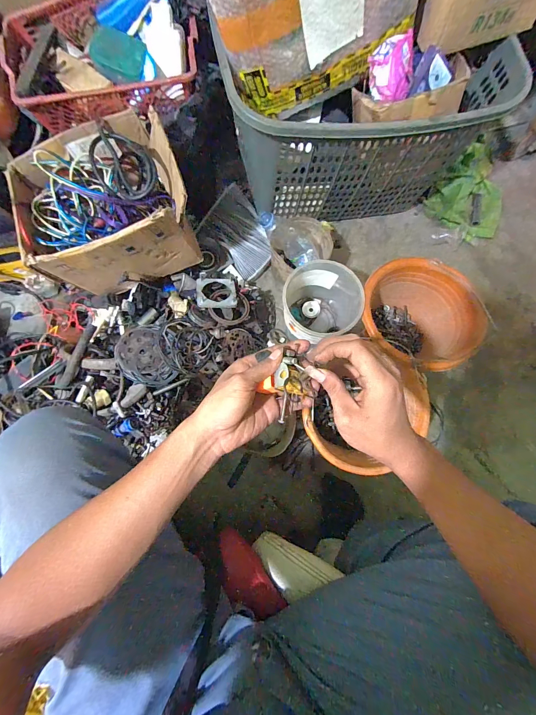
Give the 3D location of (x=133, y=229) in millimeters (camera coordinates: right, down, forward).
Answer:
(-232, -220, 511)

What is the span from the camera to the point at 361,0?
0.459m

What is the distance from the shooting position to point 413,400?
0.606 m

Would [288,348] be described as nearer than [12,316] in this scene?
Yes

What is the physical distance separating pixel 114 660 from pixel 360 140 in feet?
2.760

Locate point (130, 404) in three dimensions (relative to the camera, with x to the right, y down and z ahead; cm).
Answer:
(-29.0, 9.8, 62.7)

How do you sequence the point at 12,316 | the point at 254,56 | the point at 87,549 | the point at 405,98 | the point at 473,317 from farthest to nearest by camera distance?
the point at 12,316 > the point at 473,317 > the point at 405,98 > the point at 254,56 > the point at 87,549

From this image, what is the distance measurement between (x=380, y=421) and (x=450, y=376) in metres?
0.593

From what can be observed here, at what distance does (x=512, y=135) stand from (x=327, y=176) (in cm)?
67.0

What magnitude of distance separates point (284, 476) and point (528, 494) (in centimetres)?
62.1

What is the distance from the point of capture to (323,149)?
0.564 m

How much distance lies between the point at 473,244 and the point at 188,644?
1.062 m

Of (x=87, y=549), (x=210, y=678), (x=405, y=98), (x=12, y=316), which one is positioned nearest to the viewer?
(x=87, y=549)

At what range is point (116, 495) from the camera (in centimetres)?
29.1

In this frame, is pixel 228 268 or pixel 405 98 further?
pixel 228 268

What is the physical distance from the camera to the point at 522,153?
0.872 m

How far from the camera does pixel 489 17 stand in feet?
1.667

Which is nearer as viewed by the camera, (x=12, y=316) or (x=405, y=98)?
(x=405, y=98)

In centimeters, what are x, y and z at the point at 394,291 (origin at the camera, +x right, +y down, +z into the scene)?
(33.1, -17.2, 77.7)

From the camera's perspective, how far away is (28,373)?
656 millimetres

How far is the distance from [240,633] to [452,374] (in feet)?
2.294

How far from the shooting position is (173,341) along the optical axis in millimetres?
637

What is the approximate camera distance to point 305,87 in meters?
0.561
